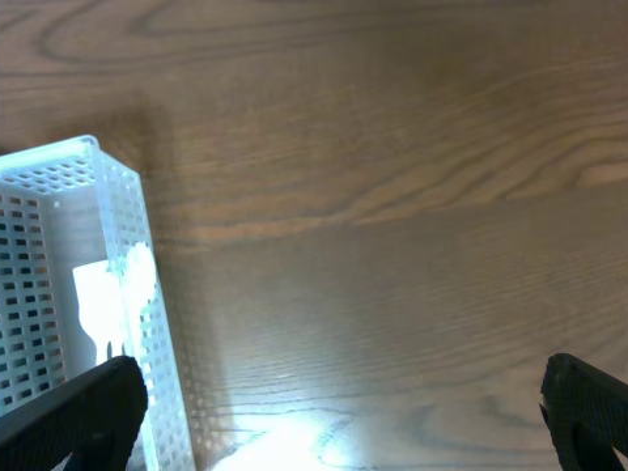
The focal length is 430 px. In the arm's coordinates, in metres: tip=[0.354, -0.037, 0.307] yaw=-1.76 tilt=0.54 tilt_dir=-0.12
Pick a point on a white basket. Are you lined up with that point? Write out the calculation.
White basket: pixel (52, 209)
Going straight down, the gripper lands at: (351, 307)
Offset right in the picture ≈ -0.303 m
Offset up in the picture ≈ 0.096 m
Picture right, in the arm's axes = (cos(yaw), sin(yaw)) = (cos(-1.76), sin(-1.76)) = (-0.188, -0.982)
Picture up, in the arm's axes = (-sin(yaw), cos(yaw)) = (0.982, -0.188)
Move = offset right × picture right + offset up × picture up = -0.303 × (-0.188, -0.982) + 0.096 × (0.982, -0.188) = (0.151, 0.279) m
New position = tip + move = (0.354, -0.037) + (0.151, 0.279) = (0.505, 0.242) m
Length of the move = √(0.151² + 0.279²) = 0.317 m
Lined up (within 0.02 m)? 0.317 ≥ 0.02, so no
